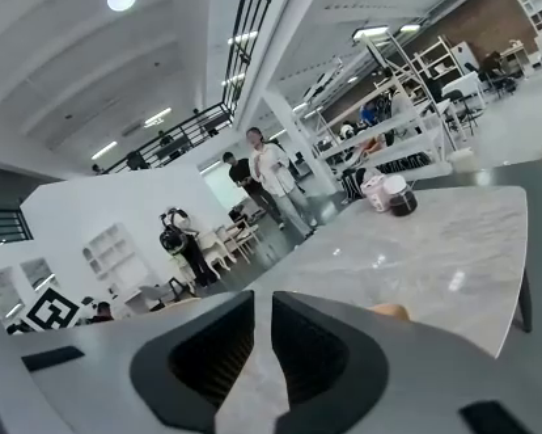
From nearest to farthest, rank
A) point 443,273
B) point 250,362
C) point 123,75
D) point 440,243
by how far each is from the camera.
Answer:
point 443,273 → point 440,243 → point 250,362 → point 123,75

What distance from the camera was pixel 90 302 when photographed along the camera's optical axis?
8.497 feet

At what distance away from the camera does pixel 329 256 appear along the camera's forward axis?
0.590 metres

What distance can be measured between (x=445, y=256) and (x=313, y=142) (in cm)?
329.9

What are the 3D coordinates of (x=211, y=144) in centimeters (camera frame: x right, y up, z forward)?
(-149.9, 179.2, 462.6)

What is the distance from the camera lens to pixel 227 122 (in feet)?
16.262

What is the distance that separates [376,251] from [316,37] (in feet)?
11.647

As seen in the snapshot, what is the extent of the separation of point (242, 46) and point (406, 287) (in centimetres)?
431.8

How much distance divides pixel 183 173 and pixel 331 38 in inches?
146.77

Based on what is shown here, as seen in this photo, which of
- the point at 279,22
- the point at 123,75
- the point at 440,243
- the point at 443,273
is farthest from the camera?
the point at 123,75

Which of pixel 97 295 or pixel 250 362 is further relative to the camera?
pixel 97 295

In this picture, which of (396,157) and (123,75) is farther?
(123,75)

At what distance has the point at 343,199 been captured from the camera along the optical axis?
2.966 metres

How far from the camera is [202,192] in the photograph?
3.670 meters

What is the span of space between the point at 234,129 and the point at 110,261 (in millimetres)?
4175

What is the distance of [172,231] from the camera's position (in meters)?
2.867

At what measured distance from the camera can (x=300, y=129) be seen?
10.490ft

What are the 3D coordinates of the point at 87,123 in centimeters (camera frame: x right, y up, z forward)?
(-533.1, 255.9, 403.9)

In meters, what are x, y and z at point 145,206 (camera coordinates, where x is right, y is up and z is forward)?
(-2.267, 0.153, 3.232)

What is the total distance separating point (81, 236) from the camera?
2723 millimetres

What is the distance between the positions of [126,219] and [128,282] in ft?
3.768

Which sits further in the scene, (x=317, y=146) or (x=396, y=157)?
(x=317, y=146)

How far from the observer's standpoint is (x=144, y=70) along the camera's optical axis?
154.20 inches
